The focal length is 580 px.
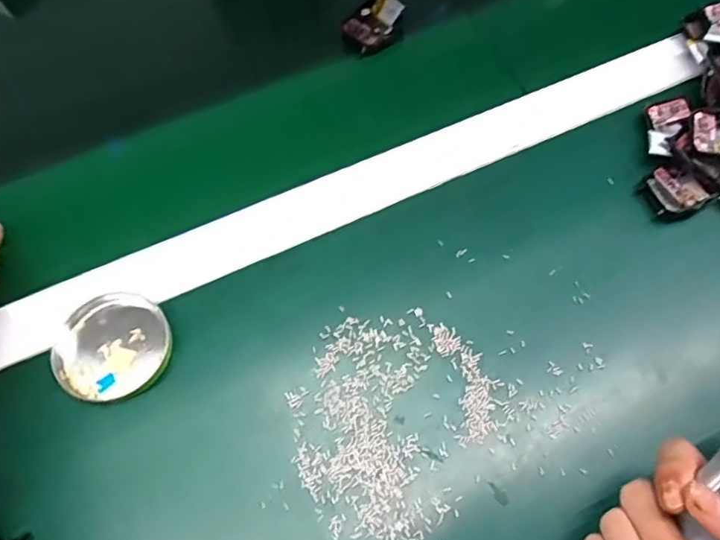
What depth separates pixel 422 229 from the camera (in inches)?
15.33

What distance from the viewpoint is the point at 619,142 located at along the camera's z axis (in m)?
0.398

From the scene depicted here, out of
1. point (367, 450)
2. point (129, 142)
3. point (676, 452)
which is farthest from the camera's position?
point (129, 142)

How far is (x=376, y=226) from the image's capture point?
0.392 meters

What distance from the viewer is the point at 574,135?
1.311 feet

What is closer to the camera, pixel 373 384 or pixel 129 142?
pixel 373 384

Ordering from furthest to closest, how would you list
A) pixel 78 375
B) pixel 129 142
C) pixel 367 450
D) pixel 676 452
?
pixel 129 142
pixel 78 375
pixel 367 450
pixel 676 452

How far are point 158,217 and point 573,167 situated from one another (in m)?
0.578

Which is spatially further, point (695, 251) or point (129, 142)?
point (129, 142)

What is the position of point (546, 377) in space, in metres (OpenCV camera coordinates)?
(0.114, 0.065, 0.342)

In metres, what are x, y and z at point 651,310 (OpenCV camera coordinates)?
(0.187, 0.026, 0.352)

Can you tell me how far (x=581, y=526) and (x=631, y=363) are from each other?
10.2 cm

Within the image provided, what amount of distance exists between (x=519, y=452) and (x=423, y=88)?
0.442 metres

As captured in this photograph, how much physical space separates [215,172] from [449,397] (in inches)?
21.09

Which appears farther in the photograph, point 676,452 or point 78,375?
point 78,375

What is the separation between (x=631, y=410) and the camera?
33.0cm

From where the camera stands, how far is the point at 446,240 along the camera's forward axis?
38.6cm

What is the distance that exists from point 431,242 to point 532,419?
0.432 feet

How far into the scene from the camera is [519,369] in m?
0.344

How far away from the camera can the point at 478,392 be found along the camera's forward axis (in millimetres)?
341

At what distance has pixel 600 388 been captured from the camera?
1.099 ft

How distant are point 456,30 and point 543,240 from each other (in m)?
0.303

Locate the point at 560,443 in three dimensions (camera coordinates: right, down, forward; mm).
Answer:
(117, 101, 324)
